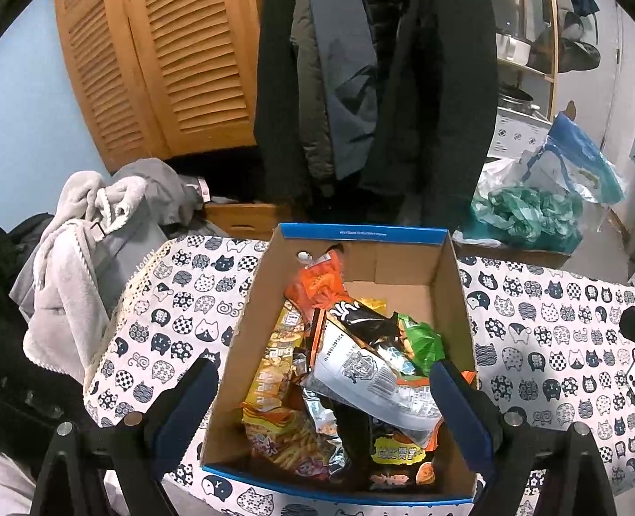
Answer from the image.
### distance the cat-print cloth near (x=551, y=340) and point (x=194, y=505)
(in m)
About 0.56 m

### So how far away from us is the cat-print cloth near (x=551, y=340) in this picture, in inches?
About 12 in

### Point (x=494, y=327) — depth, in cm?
About 33 cm

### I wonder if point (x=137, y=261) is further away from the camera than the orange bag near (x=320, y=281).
Yes

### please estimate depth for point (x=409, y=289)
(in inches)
About 16 in

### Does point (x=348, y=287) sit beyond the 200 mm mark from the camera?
Yes

